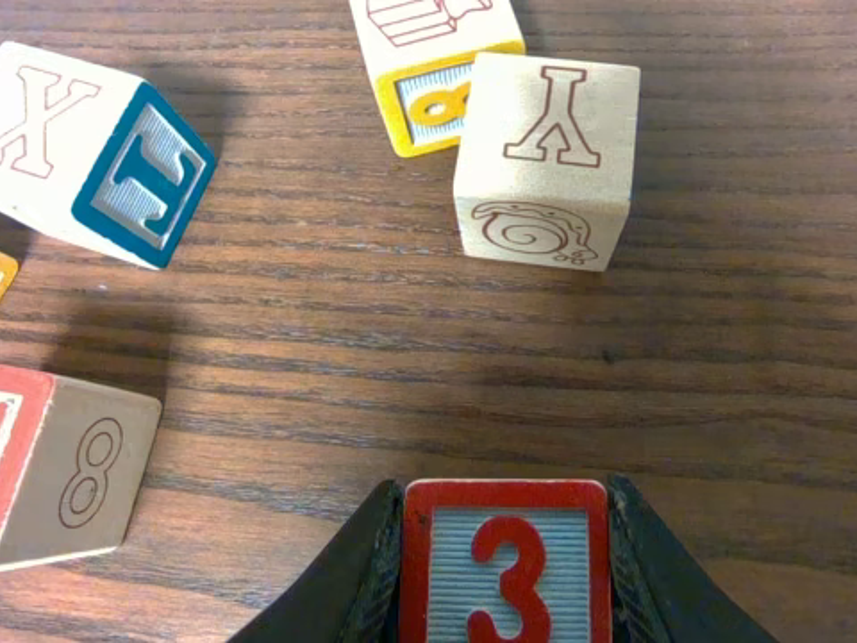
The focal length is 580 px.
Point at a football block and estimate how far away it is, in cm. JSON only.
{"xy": [41, 436], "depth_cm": 8.8}
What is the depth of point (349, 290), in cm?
12.4
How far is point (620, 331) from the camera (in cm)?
12.0
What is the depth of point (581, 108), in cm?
9.8
